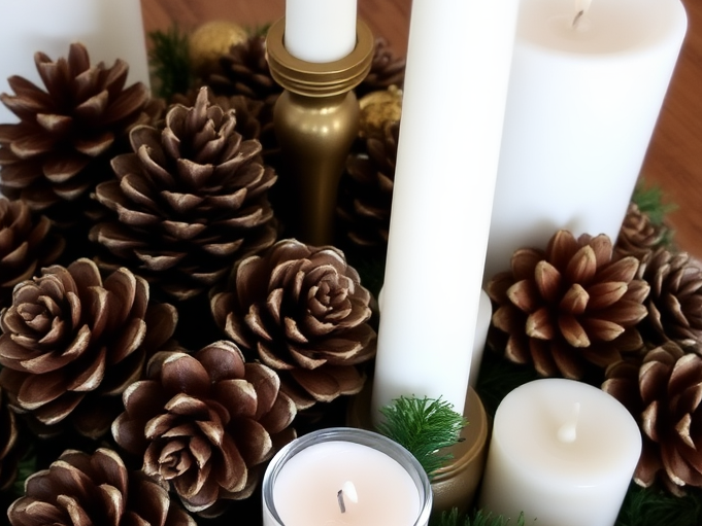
Would you say the brass candlestick holder located at (x=318, y=124) sits under 100 cm away from the camera? -> yep
Which sits closer to the camera, the spot at pixel (x=358, y=214) or the spot at pixel (x=466, y=186), in this frame? -> the spot at pixel (x=466, y=186)
the depth at the spot at pixel (x=376, y=494)? Use centimetres. -> 56.0 cm
What depth would a depth sensor at the camera report for the spot at pixel (x=680, y=398)? Use centimetres. -> 62.9 cm
Quick check: how far is the spot at pixel (x=466, y=186) from the brass candlestick holder located at (x=318, y=124)? Use centimetres. -> 11.8 cm
